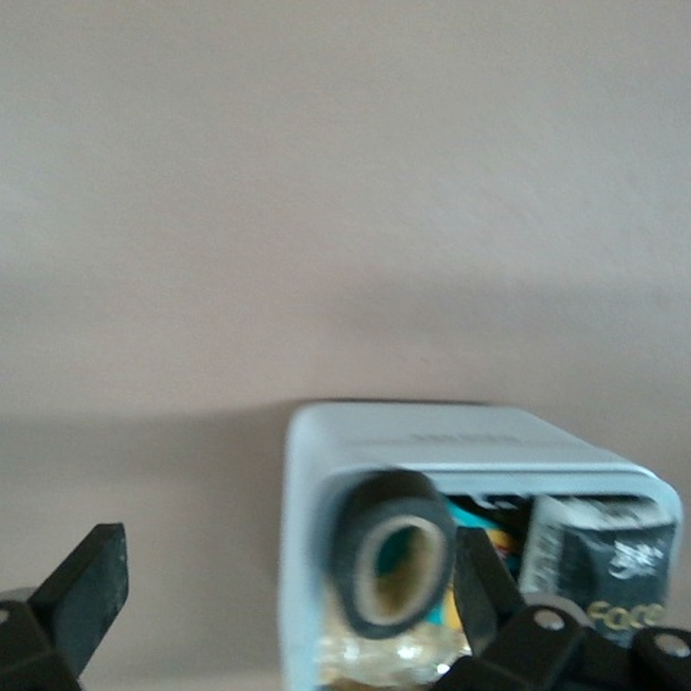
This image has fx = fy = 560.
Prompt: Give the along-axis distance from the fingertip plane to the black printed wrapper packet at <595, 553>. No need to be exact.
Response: 3 centimeters

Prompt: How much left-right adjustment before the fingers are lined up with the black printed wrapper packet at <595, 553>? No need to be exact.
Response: 11 centimeters to the right

